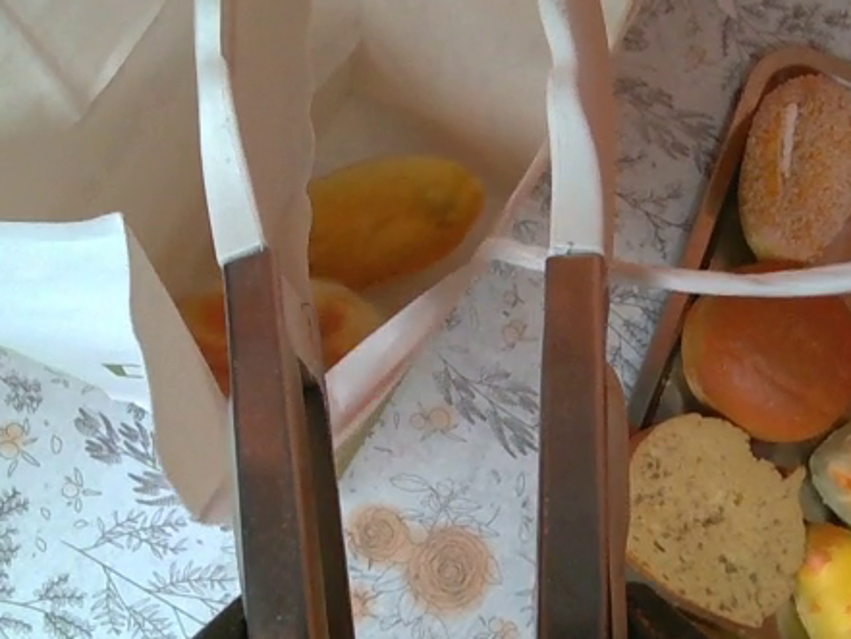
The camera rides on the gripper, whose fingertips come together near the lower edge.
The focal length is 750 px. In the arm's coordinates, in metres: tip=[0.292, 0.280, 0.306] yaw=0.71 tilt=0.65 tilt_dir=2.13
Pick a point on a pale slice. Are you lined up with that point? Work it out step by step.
Pale slice: at (711, 516)
Going straight down, the gripper lands at: (372, 536)
Gap right in the picture: about 0.170 m
Gap up in the picture: about 0.008 m
Picture right, in the arm's axes = (cos(yaw), sin(yaw)) = (cos(0.71), sin(0.71)) = (0.758, 0.652)
Picture up, in the arm's axes = (-sin(yaw), cos(yaw)) = (-0.652, 0.758)
Move = gap right * picture right + gap up * picture up = 0.170 * (0.758, 0.652) + 0.008 * (-0.652, 0.758) = (0.124, 0.117) m
Target = tip + move = (0.292, 0.280) + (0.124, 0.117) = (0.416, 0.397) m
Length of the move = sqrt(0.124^2 + 0.117^2) = 0.170 m
Lined up (within 0.02 m)? 0.170 >= 0.02, so no
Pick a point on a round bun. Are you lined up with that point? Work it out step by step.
Round bun: at (772, 361)
Going straight down, the gripper lands at: (372, 536)
Gap right in the picture: about 0.195 m
Gap up in the picture: about 0.083 m
Picture right, in the arm's axes = (cos(yaw), sin(yaw)) = (cos(0.71), sin(0.71)) = (0.758, 0.652)
Picture up, in the arm's axes = (-sin(yaw), cos(yaw)) = (-0.652, 0.758)
Move = gap right * picture right + gap up * picture up = 0.195 * (0.758, 0.652) + 0.083 * (-0.652, 0.758) = (0.094, 0.190) m
Target = tip + move = (0.292, 0.280) + (0.094, 0.190) = (0.386, 0.470) m
Length of the move = sqrt(0.094^2 + 0.190^2) = 0.212 m
Lined up (within 0.02 m)? 0.212 >= 0.02, so no
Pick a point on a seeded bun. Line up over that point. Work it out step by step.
Seeded bun: at (801, 163)
Going straight down, the gripper lands at: (372, 536)
Gap right in the picture: about 0.220 m
Gap up in the picture: about 0.187 m
Picture right, in the arm's axes = (cos(yaw), sin(yaw)) = (cos(0.71), sin(0.71)) = (0.758, 0.652)
Picture up, in the arm's axes = (-sin(yaw), cos(yaw)) = (-0.652, 0.758)
Move = gap right * picture right + gap up * picture up = 0.220 * (0.758, 0.652) + 0.187 * (-0.652, 0.758) = (0.045, 0.285) m
Target = tip + move = (0.292, 0.280) + (0.045, 0.285) = (0.337, 0.565) m
Length of the move = sqrt(0.045^2 + 0.285^2) = 0.289 m
Lined up already (within 0.02 m)? 0.289 >= 0.02, so no
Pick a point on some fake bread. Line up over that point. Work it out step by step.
Fake bread: at (381, 211)
Going straight down, the gripper lands at: (372, 536)
Gap right in the picture: about 0.002 m
Gap up in the picture: about 0.147 m
Picture right, in the arm's axes = (cos(yaw), sin(yaw)) = (cos(0.71), sin(0.71)) = (0.758, 0.652)
Picture up, in the arm's axes = (-sin(yaw), cos(yaw)) = (-0.652, 0.758)
Move = gap right * picture right + gap up * picture up = 0.002 * (0.758, 0.652) + 0.147 * (-0.652, 0.758) = (-0.094, 0.113) m
Target = tip + move = (0.292, 0.280) + (-0.094, 0.113) = (0.198, 0.393) m
Length of the move = sqrt((-0.094)^2 + 0.113^2) = 0.147 m
Lined up already (within 0.02 m)? 0.147 >= 0.02, so no
